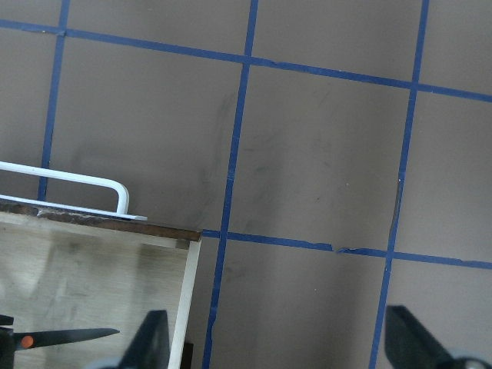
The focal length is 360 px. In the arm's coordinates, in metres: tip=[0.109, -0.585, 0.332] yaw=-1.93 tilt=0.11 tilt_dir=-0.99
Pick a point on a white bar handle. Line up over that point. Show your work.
White bar handle: at (11, 167)
Spot straight below the gripper: (241, 227)
Gap right in the image: about -0.222 m
Gap up in the image: about 0.080 m
Image right, in the arm's axes = (cos(yaw), sin(yaw)) = (cos(-1.93), sin(-1.93)) = (-0.352, -0.936)
Image up, in the arm's axes = (-sin(yaw), cos(yaw)) = (0.936, -0.352)
Move = gap right * image right + gap up * image up = -0.222 * (-0.352, -0.936) + 0.080 * (0.936, -0.352) = (0.153, 0.180) m
Target = tip + move = (0.109, -0.585) + (0.153, 0.180) = (0.262, -0.405) m
Length of the move = sqrt(0.153^2 + 0.180^2) = 0.236 m
Lined up already (within 0.02 m)? 0.236 >= 0.02, so no
